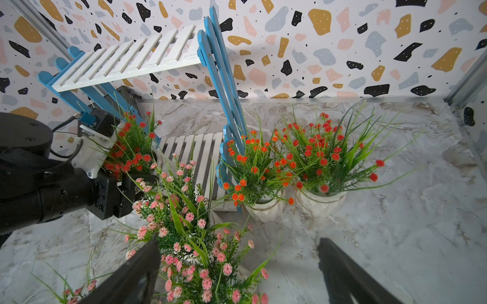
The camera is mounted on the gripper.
Question: How far away from the fingertips is the pot @ [323, 204]? (in centimeters) Round it. Don't use digits.
Answer: Twenty-four centimetres.

